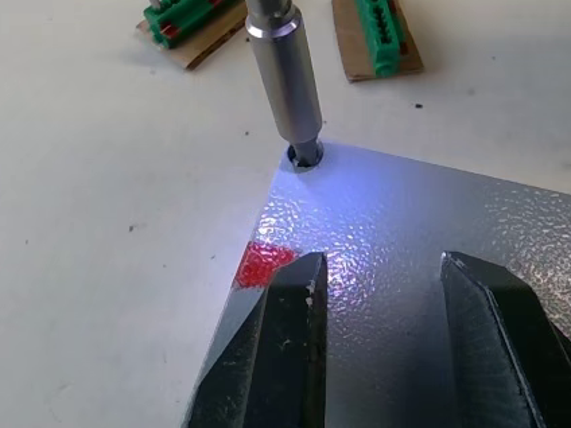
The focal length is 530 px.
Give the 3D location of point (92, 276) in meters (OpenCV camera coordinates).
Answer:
(-0.057, 0.019, 0.163)

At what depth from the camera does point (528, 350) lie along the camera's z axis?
6.6 centimetres

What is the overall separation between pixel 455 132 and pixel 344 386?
113 mm

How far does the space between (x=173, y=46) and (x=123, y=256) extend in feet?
0.27

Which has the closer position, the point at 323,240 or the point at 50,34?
the point at 323,240

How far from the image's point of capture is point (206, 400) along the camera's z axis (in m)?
0.07

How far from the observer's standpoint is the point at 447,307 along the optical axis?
0.10 m

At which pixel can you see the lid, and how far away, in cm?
[441,229], 10.5 cm

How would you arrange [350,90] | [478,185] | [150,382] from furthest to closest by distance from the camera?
1. [350,90]
2. [150,382]
3. [478,185]

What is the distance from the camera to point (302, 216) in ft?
0.36

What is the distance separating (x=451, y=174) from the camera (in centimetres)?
10.9

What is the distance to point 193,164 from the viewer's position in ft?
0.59

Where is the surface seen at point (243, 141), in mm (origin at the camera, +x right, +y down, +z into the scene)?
(-14, -24, 182)

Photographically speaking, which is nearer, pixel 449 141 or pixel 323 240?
pixel 323 240

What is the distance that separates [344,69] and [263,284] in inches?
4.41

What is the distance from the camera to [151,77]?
199 mm

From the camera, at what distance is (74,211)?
17.3cm
